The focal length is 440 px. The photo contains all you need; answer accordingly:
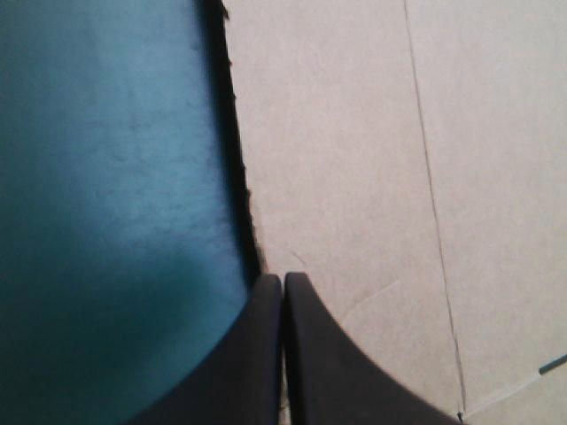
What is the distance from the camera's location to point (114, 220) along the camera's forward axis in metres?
0.155

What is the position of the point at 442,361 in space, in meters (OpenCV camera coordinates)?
(0.080, 0.084, 0.216)

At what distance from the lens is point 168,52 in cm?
16.9

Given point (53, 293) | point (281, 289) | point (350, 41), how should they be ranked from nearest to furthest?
point (281, 289)
point (53, 293)
point (350, 41)

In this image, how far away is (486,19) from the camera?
249 millimetres

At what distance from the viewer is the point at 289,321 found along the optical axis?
97mm

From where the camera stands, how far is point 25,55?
5.84 inches

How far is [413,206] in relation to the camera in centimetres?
21.5

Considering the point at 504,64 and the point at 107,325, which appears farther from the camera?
the point at 504,64

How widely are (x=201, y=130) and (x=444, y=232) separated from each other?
0.132 meters

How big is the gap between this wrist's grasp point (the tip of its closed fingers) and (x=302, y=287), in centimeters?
1.7

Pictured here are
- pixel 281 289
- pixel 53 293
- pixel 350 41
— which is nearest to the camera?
pixel 281 289

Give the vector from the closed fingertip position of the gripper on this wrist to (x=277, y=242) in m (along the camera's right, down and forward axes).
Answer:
(-0.002, -0.010, 0.061)

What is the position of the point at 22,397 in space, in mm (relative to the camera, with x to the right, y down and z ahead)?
(-81, 65, 140)

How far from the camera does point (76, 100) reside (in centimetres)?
15.4

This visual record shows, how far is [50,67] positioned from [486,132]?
212mm

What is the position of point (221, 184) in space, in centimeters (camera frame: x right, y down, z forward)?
(-2.3, -0.2, 17.3)

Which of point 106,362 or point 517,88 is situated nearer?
point 106,362

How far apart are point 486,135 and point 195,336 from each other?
185 mm

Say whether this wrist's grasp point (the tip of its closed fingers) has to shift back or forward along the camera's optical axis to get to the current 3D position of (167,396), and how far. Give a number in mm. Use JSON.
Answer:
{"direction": "back", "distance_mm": 54}

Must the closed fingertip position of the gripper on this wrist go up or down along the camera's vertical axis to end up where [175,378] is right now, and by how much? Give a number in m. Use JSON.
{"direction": "down", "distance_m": 0.037}

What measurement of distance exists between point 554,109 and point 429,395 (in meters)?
0.184

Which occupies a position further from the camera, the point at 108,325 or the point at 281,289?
the point at 108,325

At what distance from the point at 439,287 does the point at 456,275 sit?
0.043 ft

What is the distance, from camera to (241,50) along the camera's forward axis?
182 millimetres

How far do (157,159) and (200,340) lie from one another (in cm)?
7.0

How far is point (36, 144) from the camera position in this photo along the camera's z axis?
14.7 cm
